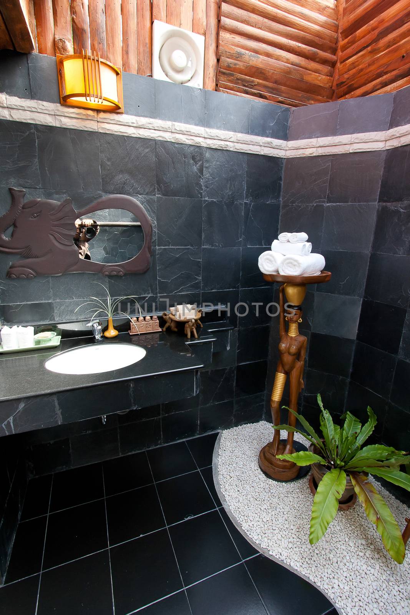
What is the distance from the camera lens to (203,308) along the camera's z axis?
236cm

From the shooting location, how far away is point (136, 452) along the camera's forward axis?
94.4 inches

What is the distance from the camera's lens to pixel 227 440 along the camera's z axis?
2543 mm

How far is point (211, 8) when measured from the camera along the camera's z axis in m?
2.15

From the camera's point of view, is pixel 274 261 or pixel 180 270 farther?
pixel 180 270

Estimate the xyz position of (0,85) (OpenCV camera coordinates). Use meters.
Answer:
(-1.09, -1.19, 1.59)

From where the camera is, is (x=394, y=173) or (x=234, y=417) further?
(x=234, y=417)

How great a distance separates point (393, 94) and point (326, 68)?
3.28 ft

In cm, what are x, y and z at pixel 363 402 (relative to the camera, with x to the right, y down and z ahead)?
(117, 70, 221)

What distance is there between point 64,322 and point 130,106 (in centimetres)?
143

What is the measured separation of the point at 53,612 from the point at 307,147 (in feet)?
10.2

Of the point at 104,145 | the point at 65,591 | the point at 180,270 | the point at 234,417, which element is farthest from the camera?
the point at 234,417

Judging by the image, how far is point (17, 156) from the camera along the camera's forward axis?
1.70 m

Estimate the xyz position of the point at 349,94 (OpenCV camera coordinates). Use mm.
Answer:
(1224, -1802, 2529)

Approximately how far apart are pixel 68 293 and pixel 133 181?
85cm

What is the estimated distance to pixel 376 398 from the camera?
211 centimetres

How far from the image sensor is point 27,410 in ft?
4.43

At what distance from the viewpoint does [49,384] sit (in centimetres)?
143

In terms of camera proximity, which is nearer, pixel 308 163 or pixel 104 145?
pixel 104 145

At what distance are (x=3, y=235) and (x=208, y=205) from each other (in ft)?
4.36

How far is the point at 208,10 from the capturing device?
2145mm

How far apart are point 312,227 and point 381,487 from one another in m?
1.94

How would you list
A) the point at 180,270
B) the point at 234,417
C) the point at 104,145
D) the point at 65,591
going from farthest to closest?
the point at 234,417 > the point at 180,270 > the point at 104,145 > the point at 65,591
